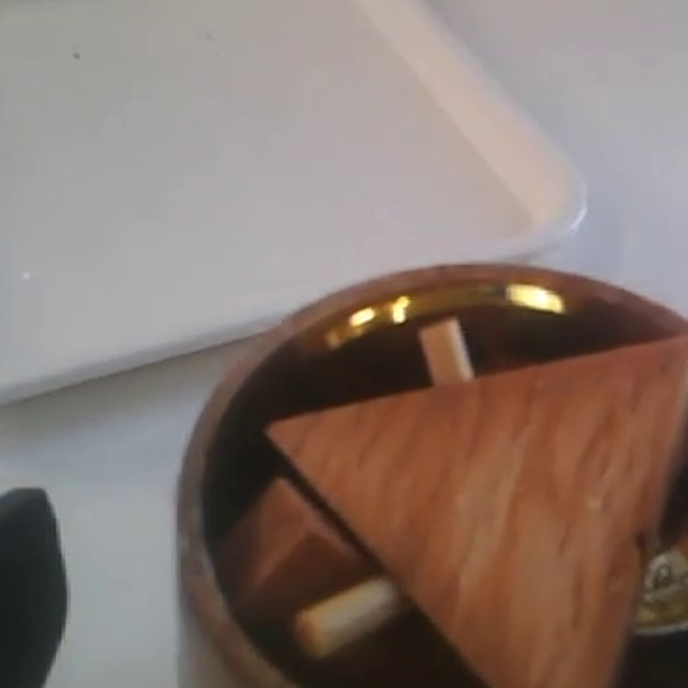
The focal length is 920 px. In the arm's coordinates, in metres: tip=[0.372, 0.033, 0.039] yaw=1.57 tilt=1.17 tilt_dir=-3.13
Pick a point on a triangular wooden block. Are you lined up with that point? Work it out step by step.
Triangular wooden block: pixel (524, 498)
Going straight down, the gripper lands at: (440, 604)
Offset right in the image ≈ 0.008 m
Offset up in the image ≈ -0.009 m (measured parallel to the ground, though from here the point appears above the landing spot)
Image right, in the arm's axes = (cos(yaw), sin(yaw)) = (cos(1.57), sin(1.57)) = (0.001, 1.000)
Image up, in the arm's axes = (-sin(yaw), cos(yaw)) = (-1.000, 0.001)
Move = offset right × image right + offset up × image up = 0.008 × (0.001, 1.000) + (-0.009) × (-1.000, 0.001) = (0.009, 0.008) m
Target = tip + move = (0.372, 0.033) + (0.009, 0.008) = (0.381, 0.041) m
Distance to move = √(0.009² + 0.008²) = 0.012 m
Lined up (within 0.02 m)? 0.012 < 0.02, so yes
